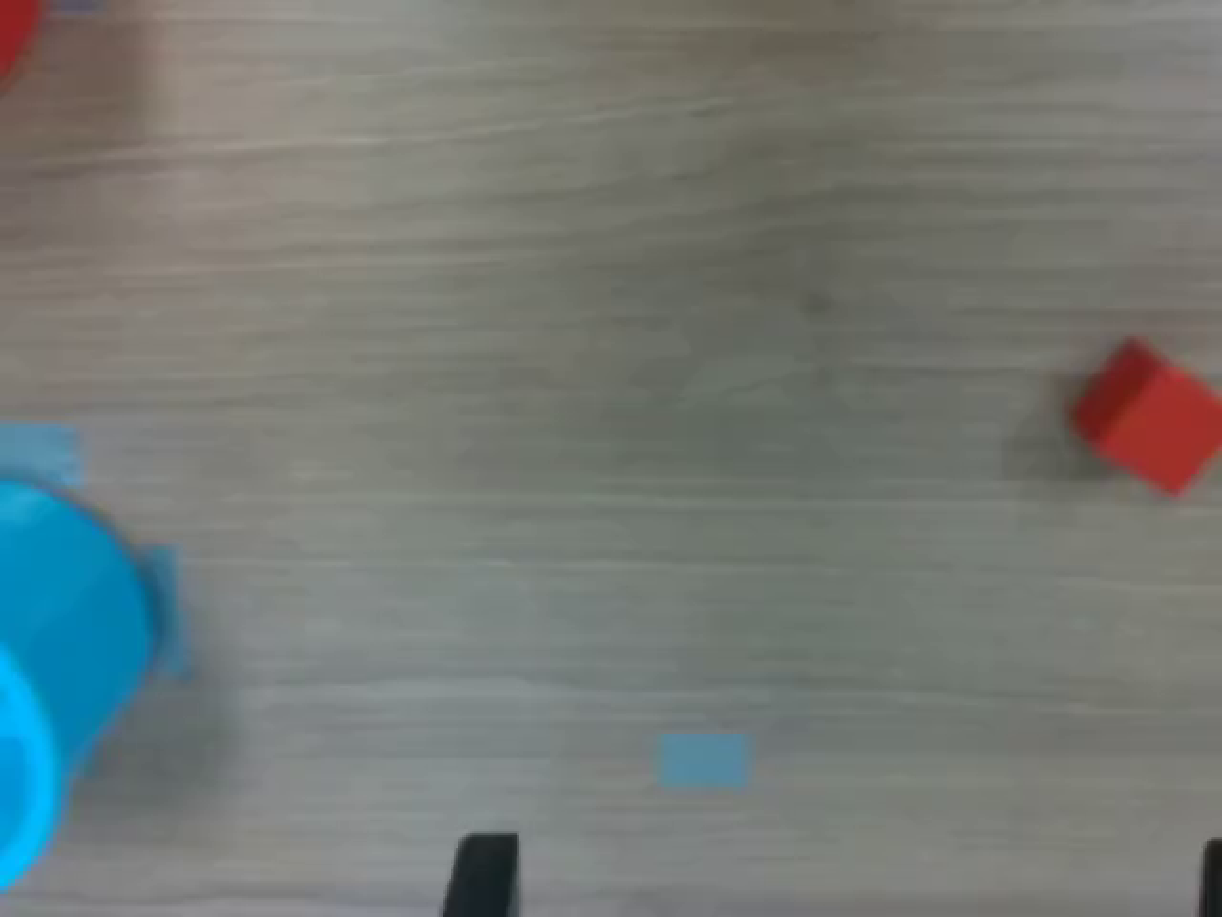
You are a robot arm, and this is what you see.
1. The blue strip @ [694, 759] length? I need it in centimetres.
2.8 centimeters.
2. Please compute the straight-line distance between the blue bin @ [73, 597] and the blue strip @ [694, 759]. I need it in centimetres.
18.0 centimeters.
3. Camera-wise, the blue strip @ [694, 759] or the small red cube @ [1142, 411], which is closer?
The small red cube.
